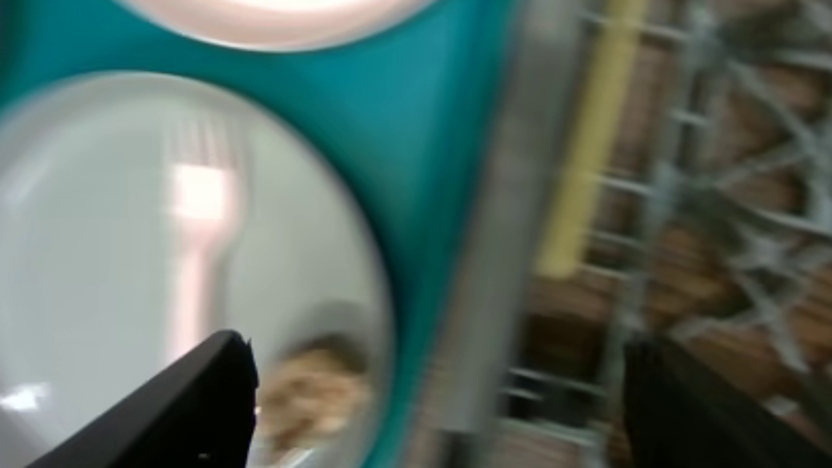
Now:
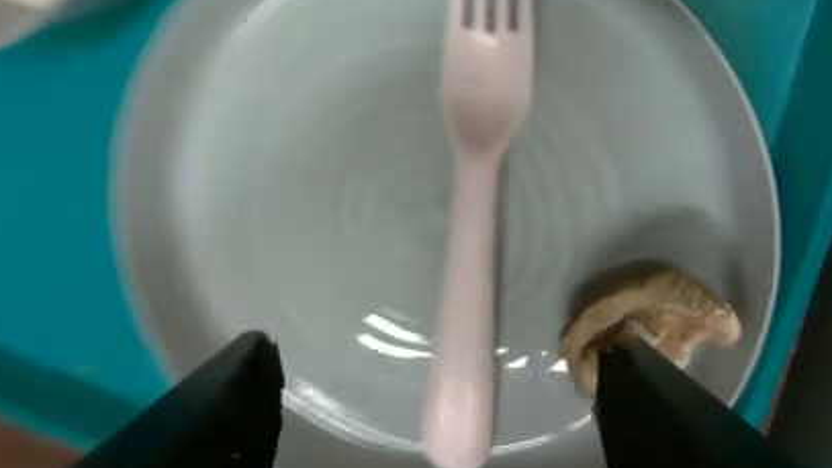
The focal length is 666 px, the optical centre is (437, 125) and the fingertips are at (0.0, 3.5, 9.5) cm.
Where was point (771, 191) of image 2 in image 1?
[385, 288]
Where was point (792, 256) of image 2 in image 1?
[406, 330]
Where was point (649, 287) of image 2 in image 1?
[304, 359]
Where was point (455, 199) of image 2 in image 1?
[188, 291]
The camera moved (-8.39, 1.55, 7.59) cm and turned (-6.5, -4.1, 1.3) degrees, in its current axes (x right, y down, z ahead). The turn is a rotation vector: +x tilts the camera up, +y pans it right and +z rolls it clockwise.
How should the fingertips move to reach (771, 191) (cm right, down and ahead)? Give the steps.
Match in image 1: (385, 288)
Lens distortion: small
With the camera's turn undone = (385, 288) rotated by (6.5, 4.1, -1.3) degrees = (436, 210)
Disparity in x = 436 − 771 = -335 px
Pixels from centre = 436 − 437 = -1 px
Depth = (focal length × move right − pixels from centre × move ahead) ÷ disparity = (666 × (-8.39) − (-1) × 7.59) ÷ (-335) = (-5587.74 − (-7.59)) ÷ (-335) = -5580.15 ÷ (-335) = 16.7 cm
Right of the camera = (x − centre x) × depth ÷ focal length = (771 − 437) × 16.7 ÷ 666 = 8.4 cm
Down from the camera = (y − centre y) × depth ÷ focal length = (191 − 125) × 16.7 ÷ 666 = 1.7 cm
From the fingertips = (right, down, depth) − fingertips = (8.4, 1.7, 16.7) − (0.0, 3.5, 9.5) = (8.4, -1.8, 7.2) cm
Between the fingers? no
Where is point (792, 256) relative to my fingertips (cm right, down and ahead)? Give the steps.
Match in image 1: (406, 330)
Lens distortion: small
With the camera's turn undone = (406, 330) rotated by (6.5, 4.1, -1.3) degrees = (458, 250)
Disparity in x = 458 − 792 = -334 px
Pixels from centre = 458 − 437 = 21 px
Depth = (focal length × move right − pixels from centre × move ahead) ÷ disparity = (666 × (-8.39) − 21 × 7.59) ÷ (-334) = (-5587.74 − 159.39) ÷ (-334) = -5747.13 ÷ (-334) = 17.2 cm
Right of the camera = (x − centre x) × depth ÷ focal length = (792 − 437) × 17.2 ÷ 666 = 9.2 cm
Down from the camera = (y − centre y) × depth ÷ focal length = (256 − 125) × 17.2 ÷ 666 = 3.4 cm
From the fingertips = (right, down, depth) − fingertips = (9.2, 3.4, 17.2) − (0.0, 3.5, 9.5) = (9.2, -0.1, 7.7) cm
Between the fingers? no
